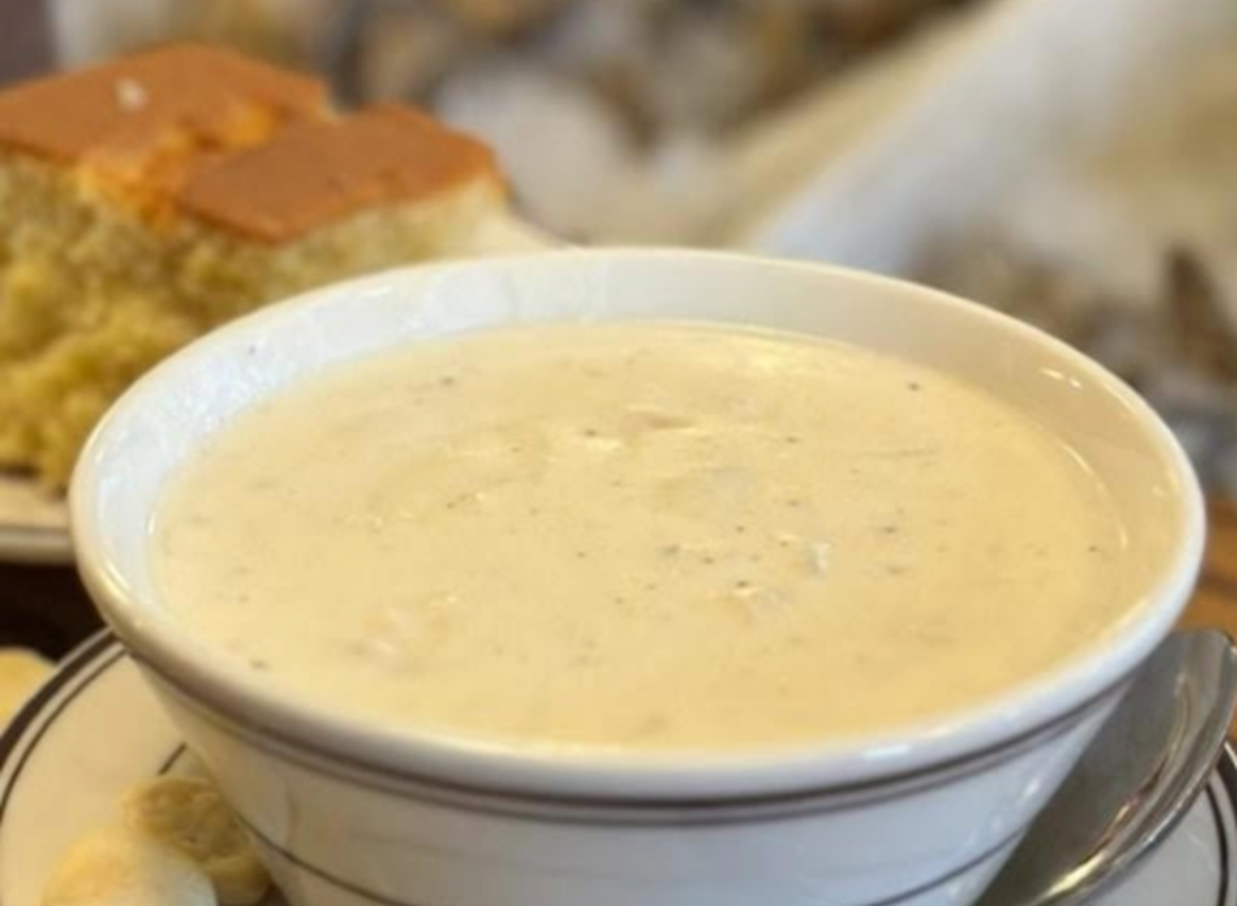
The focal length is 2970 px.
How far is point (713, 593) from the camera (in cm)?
37.4
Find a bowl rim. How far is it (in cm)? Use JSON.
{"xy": [628, 767], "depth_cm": 33.1}
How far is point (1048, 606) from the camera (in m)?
0.378
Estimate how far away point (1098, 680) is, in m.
0.351
